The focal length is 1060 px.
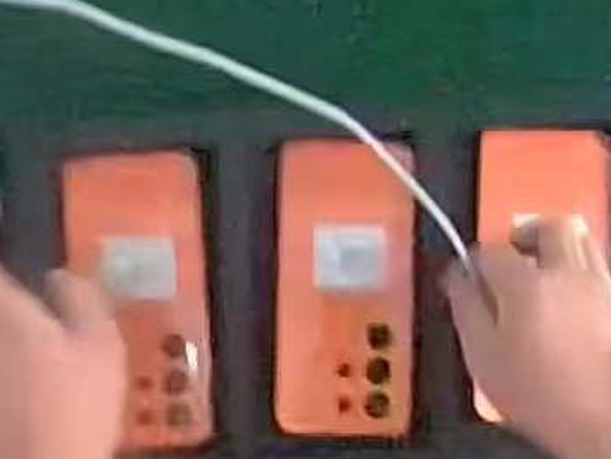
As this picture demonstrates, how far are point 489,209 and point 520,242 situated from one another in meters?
0.072

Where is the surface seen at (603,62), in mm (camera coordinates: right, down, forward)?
(167, -94, 597)

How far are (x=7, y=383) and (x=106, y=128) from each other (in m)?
0.176

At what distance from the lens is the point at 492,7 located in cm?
60.2

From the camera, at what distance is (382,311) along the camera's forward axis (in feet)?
2.008

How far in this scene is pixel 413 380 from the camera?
0.610 metres

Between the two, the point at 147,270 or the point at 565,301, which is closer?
the point at 565,301

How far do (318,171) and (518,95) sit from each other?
12.3 centimetres

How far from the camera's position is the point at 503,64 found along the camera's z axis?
0.610 m

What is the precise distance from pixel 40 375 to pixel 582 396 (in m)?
0.251

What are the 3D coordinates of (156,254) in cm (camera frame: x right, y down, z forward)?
(-8.6, 1.5, 61.8)

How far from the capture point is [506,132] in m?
0.614

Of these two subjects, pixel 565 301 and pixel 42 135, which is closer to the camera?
pixel 565 301

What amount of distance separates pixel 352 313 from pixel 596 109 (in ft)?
0.595

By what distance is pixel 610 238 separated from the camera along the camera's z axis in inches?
24.21

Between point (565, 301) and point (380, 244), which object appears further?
point (380, 244)

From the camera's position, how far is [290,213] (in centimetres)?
61.5

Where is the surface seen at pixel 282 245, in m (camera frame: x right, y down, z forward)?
(-0.013, 0.010, 0.616)

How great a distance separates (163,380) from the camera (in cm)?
61.1

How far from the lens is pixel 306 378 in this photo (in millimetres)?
612

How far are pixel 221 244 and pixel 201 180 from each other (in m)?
0.039
